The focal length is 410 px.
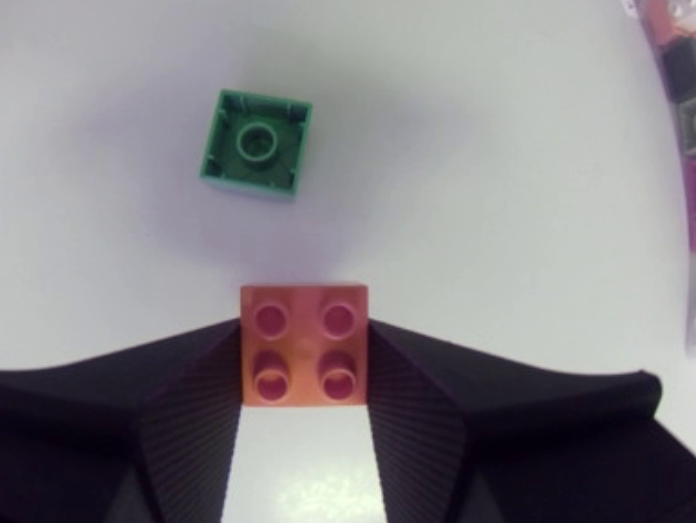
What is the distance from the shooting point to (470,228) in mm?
158

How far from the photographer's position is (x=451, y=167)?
0.157m

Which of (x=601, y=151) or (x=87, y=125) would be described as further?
(x=601, y=151)

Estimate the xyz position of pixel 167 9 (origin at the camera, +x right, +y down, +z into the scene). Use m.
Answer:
(-0.077, -0.108, 0.141)

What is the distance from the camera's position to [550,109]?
0.539 ft

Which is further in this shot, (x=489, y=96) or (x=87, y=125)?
(x=489, y=96)

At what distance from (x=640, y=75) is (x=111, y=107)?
0.900 ft

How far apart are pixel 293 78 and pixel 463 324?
0.385 ft

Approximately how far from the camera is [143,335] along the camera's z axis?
0.141 m

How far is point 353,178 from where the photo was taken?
152 mm

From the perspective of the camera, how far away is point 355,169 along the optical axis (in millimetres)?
152

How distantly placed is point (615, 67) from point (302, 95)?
0.172m

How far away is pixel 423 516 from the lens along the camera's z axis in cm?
5.7

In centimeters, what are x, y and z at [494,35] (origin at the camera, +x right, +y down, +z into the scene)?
(7.0, -10.2, 16.1)

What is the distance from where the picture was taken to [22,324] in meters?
0.133

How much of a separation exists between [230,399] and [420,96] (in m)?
0.132

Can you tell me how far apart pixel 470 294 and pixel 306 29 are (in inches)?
4.97

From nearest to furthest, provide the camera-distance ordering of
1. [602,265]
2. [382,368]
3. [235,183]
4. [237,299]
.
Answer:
[382,368], [235,183], [237,299], [602,265]

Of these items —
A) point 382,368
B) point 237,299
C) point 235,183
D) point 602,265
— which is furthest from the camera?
point 602,265

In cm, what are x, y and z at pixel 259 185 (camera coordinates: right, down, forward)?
(-2.7, -2.3, 12.4)

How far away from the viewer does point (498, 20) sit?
0.162m

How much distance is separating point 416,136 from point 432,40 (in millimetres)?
47

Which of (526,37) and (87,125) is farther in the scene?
(526,37)
